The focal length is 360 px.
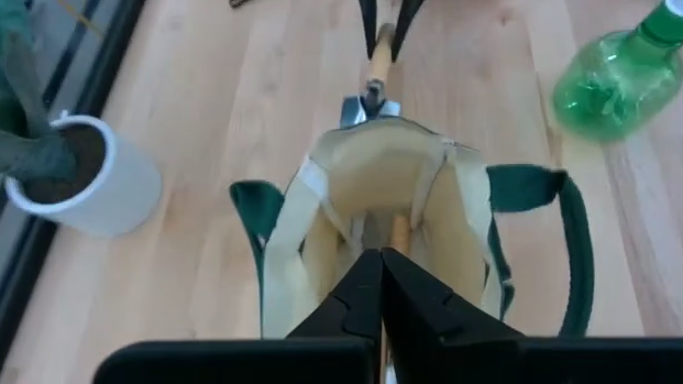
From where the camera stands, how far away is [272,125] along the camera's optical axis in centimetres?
38.4

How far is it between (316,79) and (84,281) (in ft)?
1.015

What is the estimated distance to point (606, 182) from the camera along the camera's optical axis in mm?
323

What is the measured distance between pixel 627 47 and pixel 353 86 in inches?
9.62

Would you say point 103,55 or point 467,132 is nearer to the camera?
point 467,132

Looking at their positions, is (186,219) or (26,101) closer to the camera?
(26,101)

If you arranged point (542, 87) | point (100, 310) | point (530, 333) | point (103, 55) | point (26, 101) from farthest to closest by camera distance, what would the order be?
1. point (103, 55)
2. point (542, 87)
3. point (100, 310)
4. point (530, 333)
5. point (26, 101)

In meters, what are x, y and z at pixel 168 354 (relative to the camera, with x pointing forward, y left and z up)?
(0.035, 0.017, -0.016)

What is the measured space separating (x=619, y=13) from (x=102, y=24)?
2.057 ft

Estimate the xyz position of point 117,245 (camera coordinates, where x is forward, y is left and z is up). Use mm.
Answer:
(345, 219, -53)

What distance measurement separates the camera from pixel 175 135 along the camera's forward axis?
39.2 centimetres

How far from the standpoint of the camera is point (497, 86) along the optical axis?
1.236ft

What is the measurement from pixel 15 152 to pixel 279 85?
0.243 metres

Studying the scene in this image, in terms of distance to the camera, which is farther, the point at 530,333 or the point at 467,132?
the point at 467,132

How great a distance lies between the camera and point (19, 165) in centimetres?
25.2

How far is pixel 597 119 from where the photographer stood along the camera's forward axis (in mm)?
331

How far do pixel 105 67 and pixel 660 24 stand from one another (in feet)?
1.776

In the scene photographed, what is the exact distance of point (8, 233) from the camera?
34.2cm

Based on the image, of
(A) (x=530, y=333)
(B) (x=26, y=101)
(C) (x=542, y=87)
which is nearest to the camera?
(B) (x=26, y=101)

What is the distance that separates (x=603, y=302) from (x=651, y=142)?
167 millimetres

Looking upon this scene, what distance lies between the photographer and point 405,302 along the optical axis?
7.5 centimetres

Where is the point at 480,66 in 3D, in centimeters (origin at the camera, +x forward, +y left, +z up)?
(38.9, -15.1, 13.7)

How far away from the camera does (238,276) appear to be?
0.321 meters
